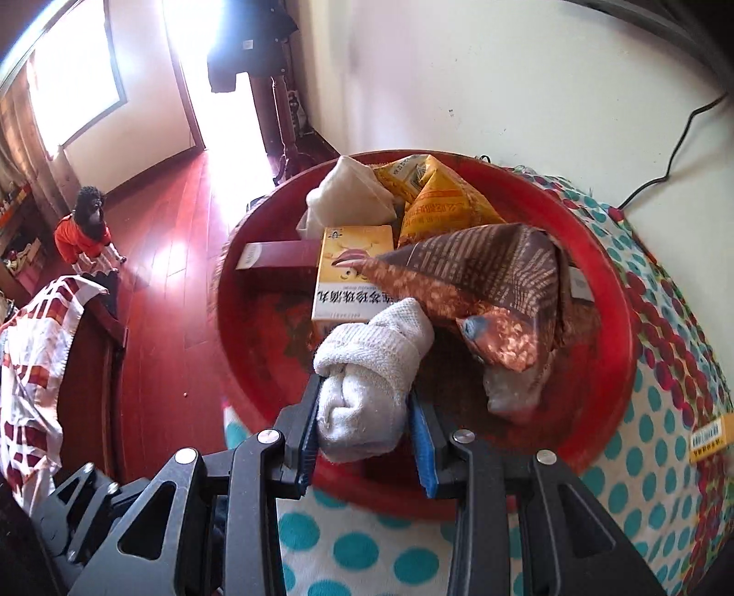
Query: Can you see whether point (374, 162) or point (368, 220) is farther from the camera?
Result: point (374, 162)
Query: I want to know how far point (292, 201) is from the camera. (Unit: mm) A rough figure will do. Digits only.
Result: 244
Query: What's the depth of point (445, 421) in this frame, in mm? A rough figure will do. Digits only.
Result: 84
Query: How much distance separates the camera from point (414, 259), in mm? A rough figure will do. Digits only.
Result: 132
